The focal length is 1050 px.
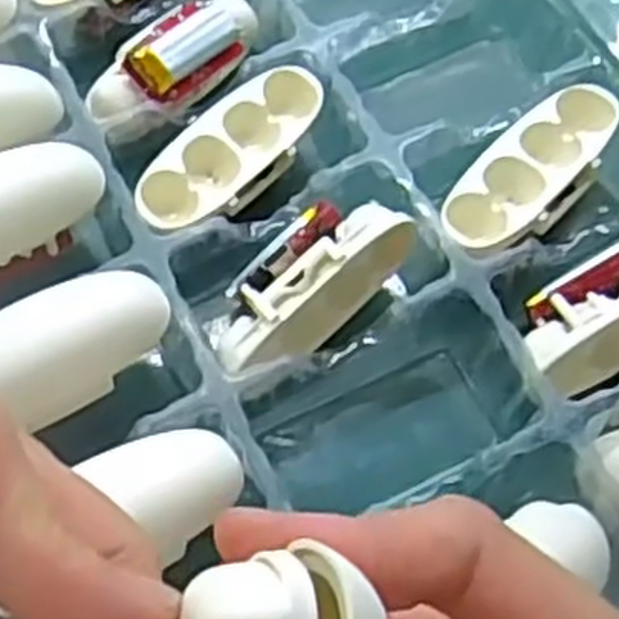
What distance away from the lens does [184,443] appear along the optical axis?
0.248 m

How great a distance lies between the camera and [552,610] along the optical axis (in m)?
0.164

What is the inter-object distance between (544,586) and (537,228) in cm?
14.3

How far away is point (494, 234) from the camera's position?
0.286 metres

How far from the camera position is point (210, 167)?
0.996 feet

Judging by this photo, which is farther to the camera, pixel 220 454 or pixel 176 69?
pixel 176 69

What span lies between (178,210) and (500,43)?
0.413 ft

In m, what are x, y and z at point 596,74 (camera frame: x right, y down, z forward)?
(0.082, -0.067, 0.304)

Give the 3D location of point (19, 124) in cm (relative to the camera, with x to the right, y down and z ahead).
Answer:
(-8.3, -5.3, 29.3)

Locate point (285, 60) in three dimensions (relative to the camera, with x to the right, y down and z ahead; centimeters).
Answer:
(-0.7, -7.3, 30.5)

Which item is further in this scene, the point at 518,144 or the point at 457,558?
the point at 518,144

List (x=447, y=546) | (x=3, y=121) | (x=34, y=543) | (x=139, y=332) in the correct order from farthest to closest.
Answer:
1. (x=3, y=121)
2. (x=139, y=332)
3. (x=447, y=546)
4. (x=34, y=543)

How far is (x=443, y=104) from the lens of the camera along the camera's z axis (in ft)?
1.146

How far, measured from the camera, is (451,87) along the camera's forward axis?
0.348 m

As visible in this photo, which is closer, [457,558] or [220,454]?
[457,558]

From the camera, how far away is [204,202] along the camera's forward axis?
0.287 m

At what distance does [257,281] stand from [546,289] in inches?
3.04

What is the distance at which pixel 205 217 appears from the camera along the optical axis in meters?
0.284

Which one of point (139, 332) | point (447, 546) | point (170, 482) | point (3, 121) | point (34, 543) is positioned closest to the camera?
point (34, 543)

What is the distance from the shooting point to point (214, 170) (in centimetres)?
30.4

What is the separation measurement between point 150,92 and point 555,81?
0.116 meters

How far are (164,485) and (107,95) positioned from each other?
0.127 meters

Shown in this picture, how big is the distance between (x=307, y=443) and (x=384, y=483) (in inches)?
0.88
